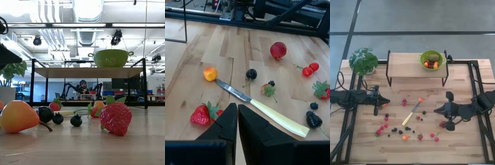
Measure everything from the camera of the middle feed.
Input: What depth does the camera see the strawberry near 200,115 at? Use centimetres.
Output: Approximately 22.5 centimetres.
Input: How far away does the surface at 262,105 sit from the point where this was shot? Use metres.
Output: It's 0.288 metres away.
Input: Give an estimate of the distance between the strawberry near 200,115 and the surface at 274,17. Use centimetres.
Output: Straight line: 62.3 centimetres.
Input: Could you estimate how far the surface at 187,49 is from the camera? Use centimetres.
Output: Approximately 42.2 centimetres.
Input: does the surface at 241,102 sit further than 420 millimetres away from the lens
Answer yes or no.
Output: no
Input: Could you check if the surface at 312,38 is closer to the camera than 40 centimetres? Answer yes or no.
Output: no
